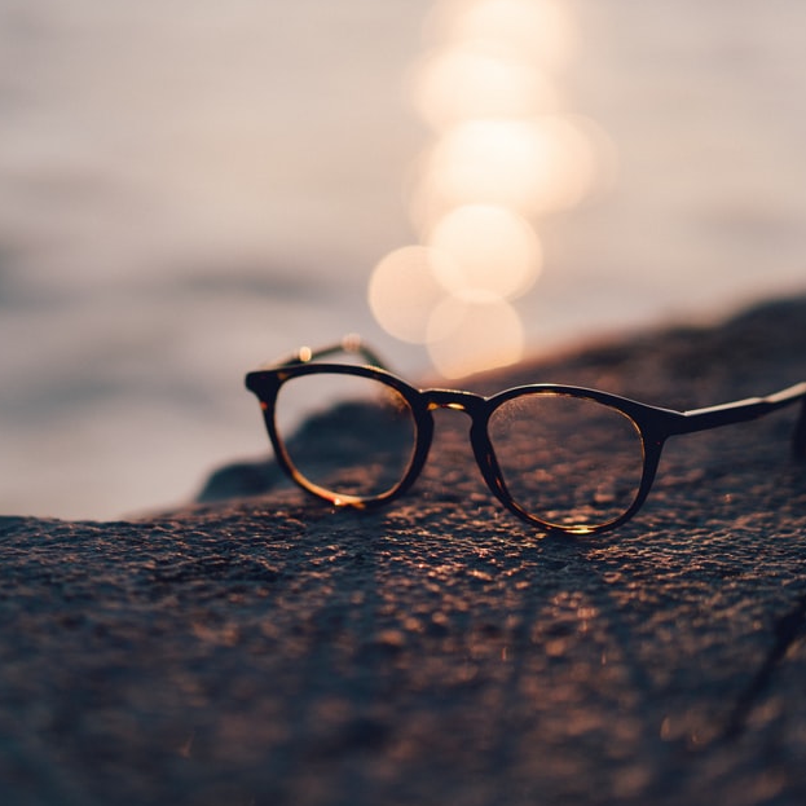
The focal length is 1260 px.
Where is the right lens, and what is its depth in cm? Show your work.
Pixel: (568, 458)
Endpoints: (492, 414), (635, 497)
Span in the image = sqrt((635 - 492)^2 + (497 - 414)^2) = 165 px
Physical span: about 5.5 cm
Distance = focal length * physical span / span in the image = 1260 * 5.5 / 165 = 42.0 cm
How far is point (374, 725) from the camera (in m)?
0.29
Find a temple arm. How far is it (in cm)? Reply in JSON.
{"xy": [760, 410], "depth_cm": 38.7}
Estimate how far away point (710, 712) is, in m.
0.29
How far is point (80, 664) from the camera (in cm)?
30.1
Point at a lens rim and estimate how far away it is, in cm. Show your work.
Pixel: (381, 375)
Endpoints: (246, 384), (426, 454)
Span in the image = sqrt((426 - 246)^2 + (454 - 384)^2) = 193 px
Physical span: about 6.2 cm
Distance = focal length * physical span / span in the image = 1260 * 6.2 / 193 = 40.5 cm
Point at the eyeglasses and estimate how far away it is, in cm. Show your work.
Pixel: (510, 435)
Endpoints: (265, 423), (804, 456)
Span in the image = sqrt((804 - 265)^2 + (456 - 423)^2) = 540 px
Physical span: about 18.0 cm
Distance = focal length * physical span / span in the image = 1260 * 18.0 / 540 = 42.0 cm
